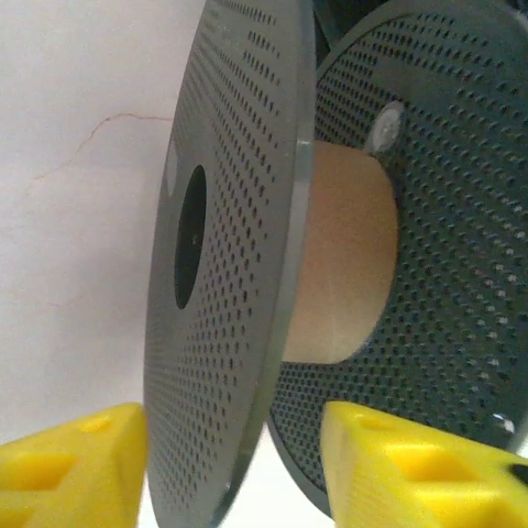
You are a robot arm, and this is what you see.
Would shifting the dark grey perforated spool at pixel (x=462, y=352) to the right, in the camera's view, reduce its clearance from the cardboard core? Answer: no
If you cut out the dark grey perforated spool and the cardboard core and pasted them in a row reversing their left-to-right order, which would be leftmost, the dark grey perforated spool or the cardboard core? Answer: the dark grey perforated spool
